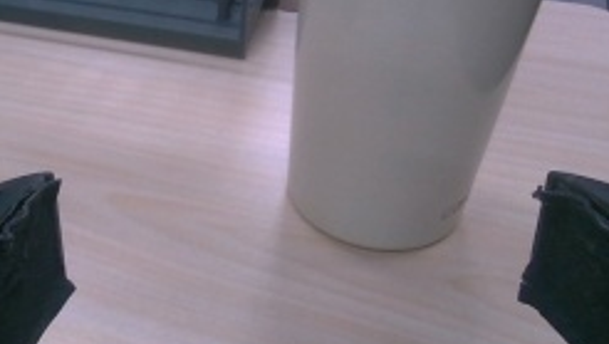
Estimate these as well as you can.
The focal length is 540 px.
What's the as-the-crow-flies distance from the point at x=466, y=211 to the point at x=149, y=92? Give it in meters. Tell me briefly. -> 0.179 metres
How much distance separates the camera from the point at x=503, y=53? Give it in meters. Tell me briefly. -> Depth: 0.172 metres.
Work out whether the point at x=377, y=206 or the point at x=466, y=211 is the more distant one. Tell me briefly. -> The point at x=466, y=211 lies farther out.
